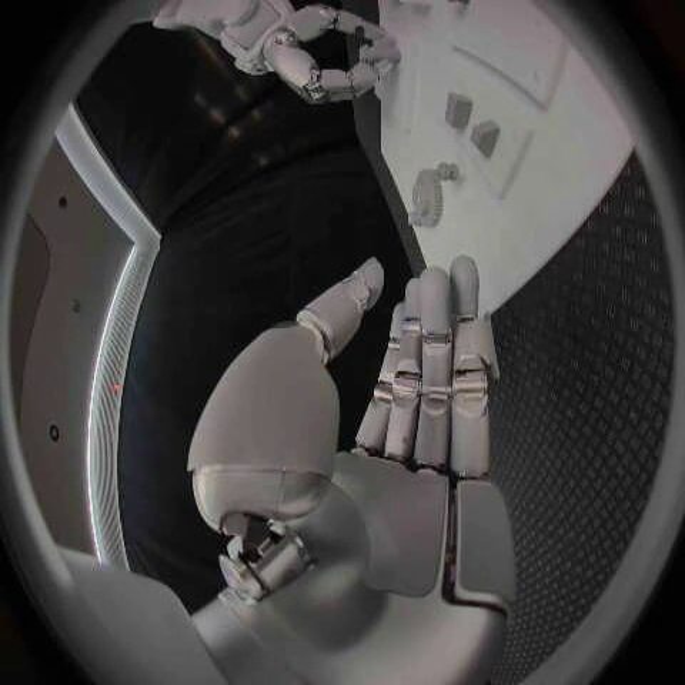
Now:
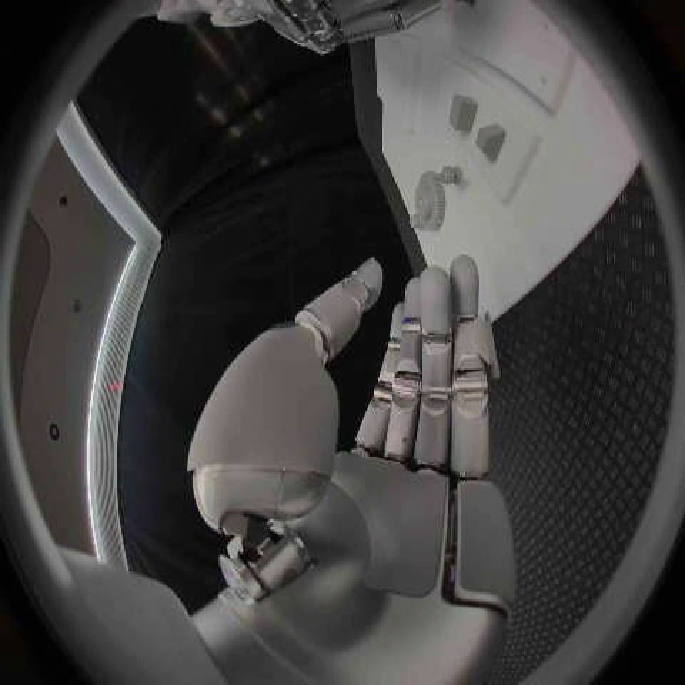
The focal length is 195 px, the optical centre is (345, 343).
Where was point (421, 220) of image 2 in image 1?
[419, 217]
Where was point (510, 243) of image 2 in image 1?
[505, 237]
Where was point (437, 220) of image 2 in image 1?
[434, 216]
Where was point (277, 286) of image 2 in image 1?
[277, 285]
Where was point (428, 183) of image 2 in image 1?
[426, 180]
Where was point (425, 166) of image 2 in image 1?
[423, 163]
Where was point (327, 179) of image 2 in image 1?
[326, 178]
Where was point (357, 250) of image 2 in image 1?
[357, 249]
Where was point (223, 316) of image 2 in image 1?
[223, 315]
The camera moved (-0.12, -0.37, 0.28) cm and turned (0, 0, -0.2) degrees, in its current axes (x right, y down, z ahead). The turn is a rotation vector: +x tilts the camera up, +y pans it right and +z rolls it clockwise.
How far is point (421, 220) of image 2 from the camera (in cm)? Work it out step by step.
Match in image 1: (419, 217)
Lens distortion: too large to triangulate
Depth by eye: about 22.0 cm
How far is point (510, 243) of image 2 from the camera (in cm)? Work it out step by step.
Match in image 1: (505, 237)
Lens distortion: too large to triangulate
Depth by eye: about 10.3 cm
